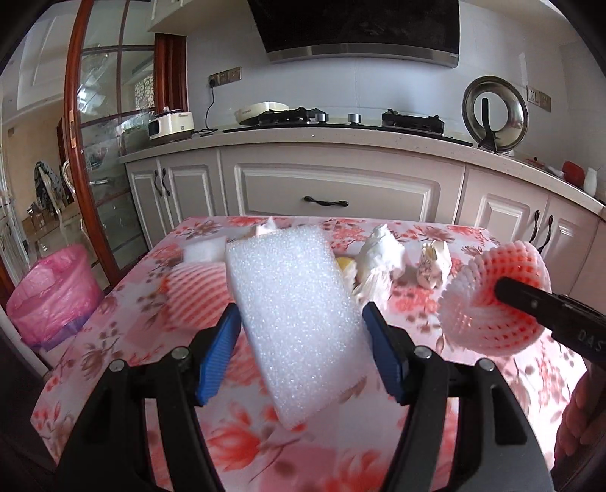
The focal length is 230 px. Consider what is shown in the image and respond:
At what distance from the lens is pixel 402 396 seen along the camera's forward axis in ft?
0.195

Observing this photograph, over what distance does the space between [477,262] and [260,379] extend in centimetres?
21.7

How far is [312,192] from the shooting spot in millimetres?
641

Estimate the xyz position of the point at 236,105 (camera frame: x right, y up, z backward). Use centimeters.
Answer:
(-38.8, 83.4, -113.6)

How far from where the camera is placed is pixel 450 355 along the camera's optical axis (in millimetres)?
203

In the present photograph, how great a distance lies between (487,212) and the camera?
0.462 metres

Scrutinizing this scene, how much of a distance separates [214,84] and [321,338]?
61.31 inches

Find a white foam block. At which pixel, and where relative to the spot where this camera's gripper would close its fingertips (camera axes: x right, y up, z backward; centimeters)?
[295,326], offset (-0.3, 0.4, 4.1)

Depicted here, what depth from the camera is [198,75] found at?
109.7cm

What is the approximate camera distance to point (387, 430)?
0.147 metres

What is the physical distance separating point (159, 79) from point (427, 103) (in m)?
1.600

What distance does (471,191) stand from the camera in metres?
0.456

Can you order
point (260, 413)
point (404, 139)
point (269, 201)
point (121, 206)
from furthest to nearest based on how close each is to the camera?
point (121, 206) → point (269, 201) → point (404, 139) → point (260, 413)

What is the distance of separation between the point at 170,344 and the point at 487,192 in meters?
0.702

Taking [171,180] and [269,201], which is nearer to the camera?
[269,201]

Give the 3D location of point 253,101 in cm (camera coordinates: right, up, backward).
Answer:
(-27.6, 82.2, -109.2)

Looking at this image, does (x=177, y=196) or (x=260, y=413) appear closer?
(x=260, y=413)

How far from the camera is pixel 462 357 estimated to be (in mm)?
197
